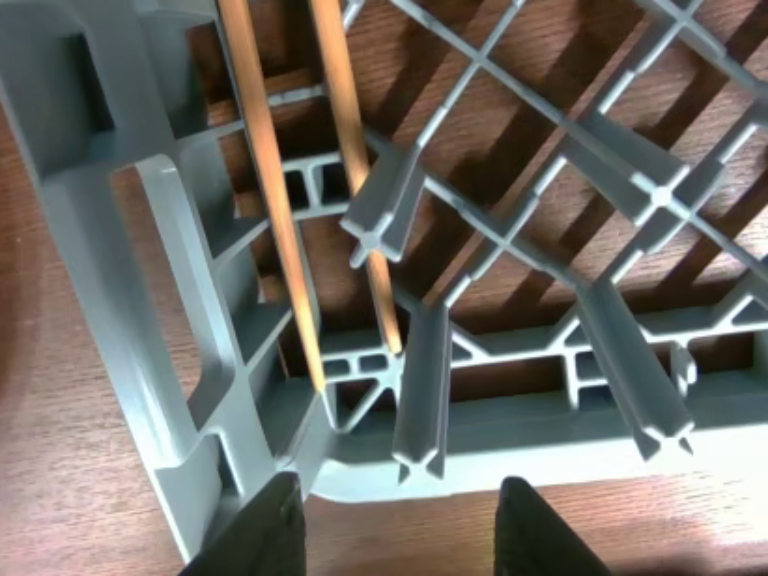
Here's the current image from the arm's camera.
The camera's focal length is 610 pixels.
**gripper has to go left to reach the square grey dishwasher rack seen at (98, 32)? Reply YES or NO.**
YES

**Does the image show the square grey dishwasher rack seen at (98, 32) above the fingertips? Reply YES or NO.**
YES.

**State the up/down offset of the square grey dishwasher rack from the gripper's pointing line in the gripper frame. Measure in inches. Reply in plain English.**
Shift 2.6 in up to line up.

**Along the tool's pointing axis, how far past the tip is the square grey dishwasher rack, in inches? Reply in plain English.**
About 2.3 in.

